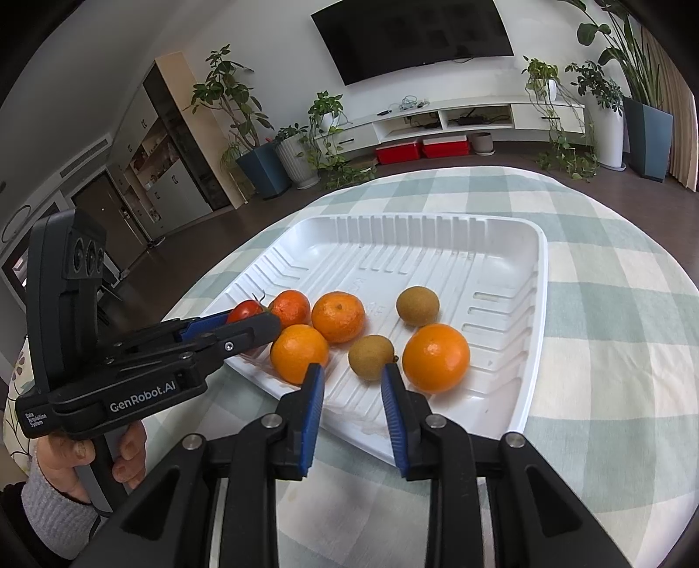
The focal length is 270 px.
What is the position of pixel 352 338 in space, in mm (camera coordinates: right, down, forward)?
(1, 25, 189)

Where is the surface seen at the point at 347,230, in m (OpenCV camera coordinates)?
(-0.003, -0.080, 0.294)

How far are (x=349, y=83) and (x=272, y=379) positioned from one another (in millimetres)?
2310

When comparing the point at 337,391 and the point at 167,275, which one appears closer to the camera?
the point at 337,391

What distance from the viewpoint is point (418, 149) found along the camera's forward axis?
178.0 cm

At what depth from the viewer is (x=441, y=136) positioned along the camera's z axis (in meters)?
1.621

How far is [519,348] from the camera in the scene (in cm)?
12.0

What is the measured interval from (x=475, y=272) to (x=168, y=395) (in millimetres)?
219

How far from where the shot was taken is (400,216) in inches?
9.70

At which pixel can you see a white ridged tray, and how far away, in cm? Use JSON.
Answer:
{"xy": [503, 271], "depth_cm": 18.9}

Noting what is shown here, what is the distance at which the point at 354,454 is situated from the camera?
13.3cm

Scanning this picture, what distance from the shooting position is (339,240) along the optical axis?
1.002ft

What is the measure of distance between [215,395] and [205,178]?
3.303 m

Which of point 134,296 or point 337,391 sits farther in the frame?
point 134,296

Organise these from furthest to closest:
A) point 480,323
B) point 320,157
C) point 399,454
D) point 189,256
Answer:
1. point 189,256
2. point 320,157
3. point 480,323
4. point 399,454

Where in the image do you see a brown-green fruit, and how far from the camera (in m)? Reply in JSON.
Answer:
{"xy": [371, 357], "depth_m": 0.151}

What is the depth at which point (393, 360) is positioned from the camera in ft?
0.534

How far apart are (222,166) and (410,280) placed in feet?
10.208

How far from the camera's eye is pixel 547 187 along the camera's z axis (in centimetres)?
24.8
